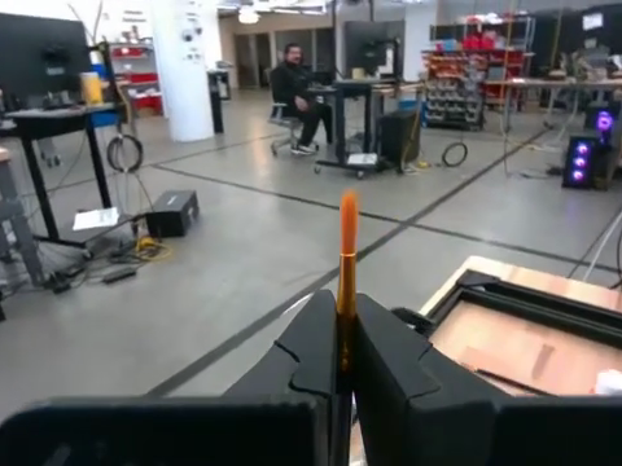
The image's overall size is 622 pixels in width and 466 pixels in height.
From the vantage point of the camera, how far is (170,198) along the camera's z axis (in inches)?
131.60

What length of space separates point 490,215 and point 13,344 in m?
3.213

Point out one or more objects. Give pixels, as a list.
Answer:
- brush [346,280]

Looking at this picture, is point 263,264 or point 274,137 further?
point 274,137

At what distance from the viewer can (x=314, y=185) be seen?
4092 millimetres

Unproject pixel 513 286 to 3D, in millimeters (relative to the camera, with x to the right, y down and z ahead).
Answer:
(350, 93, 730)

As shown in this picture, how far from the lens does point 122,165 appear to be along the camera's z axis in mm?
3053

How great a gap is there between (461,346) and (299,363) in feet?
2.001

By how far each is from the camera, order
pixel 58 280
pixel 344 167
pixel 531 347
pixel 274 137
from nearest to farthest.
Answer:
pixel 531 347, pixel 58 280, pixel 344 167, pixel 274 137

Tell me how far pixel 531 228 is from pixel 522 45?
12.562ft

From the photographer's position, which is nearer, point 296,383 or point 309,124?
point 296,383

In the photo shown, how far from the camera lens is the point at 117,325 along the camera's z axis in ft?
6.936

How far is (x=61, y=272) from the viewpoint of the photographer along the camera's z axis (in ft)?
8.484

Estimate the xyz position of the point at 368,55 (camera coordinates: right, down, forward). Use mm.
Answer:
(562, -1748, 4138)

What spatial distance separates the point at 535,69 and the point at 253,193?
4386mm

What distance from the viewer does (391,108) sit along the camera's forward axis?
16.727 ft

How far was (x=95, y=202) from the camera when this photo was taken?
366.3 centimetres

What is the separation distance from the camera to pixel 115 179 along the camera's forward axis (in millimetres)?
4073
